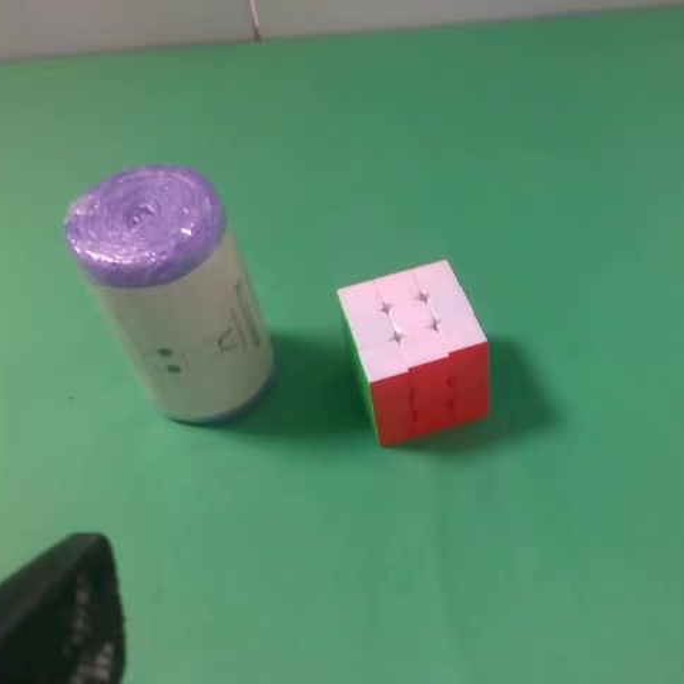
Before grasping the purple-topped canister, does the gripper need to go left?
yes

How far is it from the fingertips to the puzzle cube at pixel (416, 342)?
About 0.264m from the puzzle cube at pixel (416, 342).

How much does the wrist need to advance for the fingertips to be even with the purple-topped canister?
That'd be 0.239m.

